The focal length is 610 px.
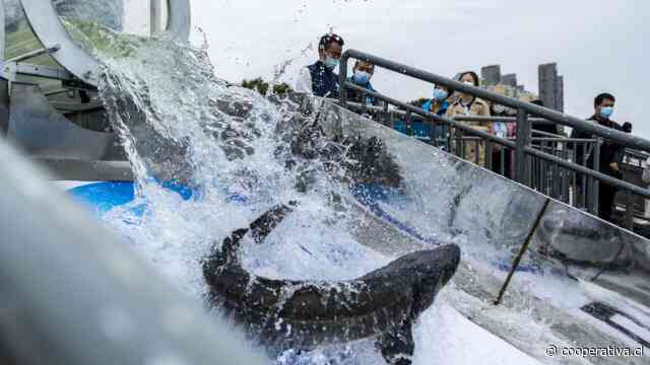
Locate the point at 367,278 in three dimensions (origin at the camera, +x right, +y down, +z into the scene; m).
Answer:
(0.21, 0.47, 3.02)

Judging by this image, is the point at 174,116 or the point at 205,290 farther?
the point at 174,116

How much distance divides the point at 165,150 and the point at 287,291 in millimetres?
1897

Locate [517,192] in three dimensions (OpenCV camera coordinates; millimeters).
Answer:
(1183, 59, 3768)

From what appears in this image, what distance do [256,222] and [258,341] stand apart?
0.94 metres

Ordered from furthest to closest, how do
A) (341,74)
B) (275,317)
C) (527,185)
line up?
1. (341,74)
2. (527,185)
3. (275,317)

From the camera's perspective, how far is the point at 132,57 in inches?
206

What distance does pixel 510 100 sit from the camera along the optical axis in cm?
431

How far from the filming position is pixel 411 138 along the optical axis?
13.9ft

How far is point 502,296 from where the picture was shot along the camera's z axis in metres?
3.61

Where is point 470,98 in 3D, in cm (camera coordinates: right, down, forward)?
(153, -88, 645)

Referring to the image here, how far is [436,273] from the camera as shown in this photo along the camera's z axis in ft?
10.6

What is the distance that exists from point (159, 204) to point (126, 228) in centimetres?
34

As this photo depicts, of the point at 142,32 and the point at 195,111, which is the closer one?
the point at 195,111

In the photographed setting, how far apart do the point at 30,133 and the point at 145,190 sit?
4.63 feet

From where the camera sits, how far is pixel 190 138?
4.33 m

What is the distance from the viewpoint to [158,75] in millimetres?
4957

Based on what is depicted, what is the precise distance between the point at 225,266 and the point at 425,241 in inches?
58.0

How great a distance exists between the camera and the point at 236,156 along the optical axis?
4172mm

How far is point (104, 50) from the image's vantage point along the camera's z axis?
5.75m

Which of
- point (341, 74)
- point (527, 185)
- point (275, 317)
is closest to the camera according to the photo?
point (275, 317)

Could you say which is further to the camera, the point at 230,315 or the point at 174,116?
the point at 174,116

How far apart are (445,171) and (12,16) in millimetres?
3837
